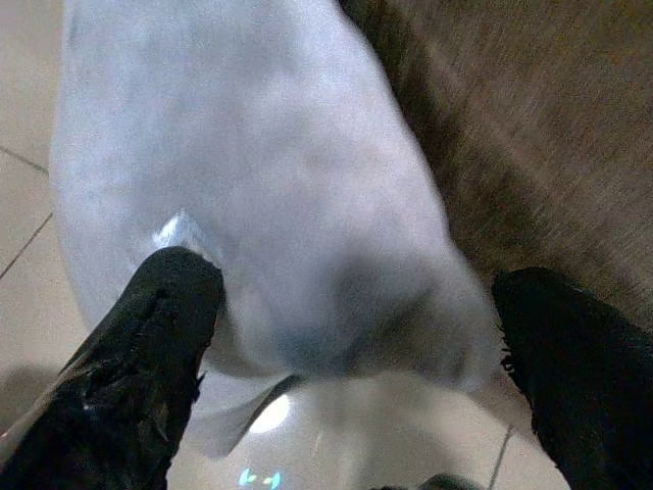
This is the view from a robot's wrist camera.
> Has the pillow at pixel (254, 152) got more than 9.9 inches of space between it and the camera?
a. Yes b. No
b
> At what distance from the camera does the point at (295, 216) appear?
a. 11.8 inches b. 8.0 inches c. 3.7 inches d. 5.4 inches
c
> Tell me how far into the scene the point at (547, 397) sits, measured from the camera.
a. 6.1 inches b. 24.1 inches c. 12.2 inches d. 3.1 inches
d
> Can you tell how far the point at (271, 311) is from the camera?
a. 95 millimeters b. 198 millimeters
a
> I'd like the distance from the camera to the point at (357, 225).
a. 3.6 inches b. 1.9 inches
a
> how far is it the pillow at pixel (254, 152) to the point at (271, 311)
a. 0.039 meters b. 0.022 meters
a
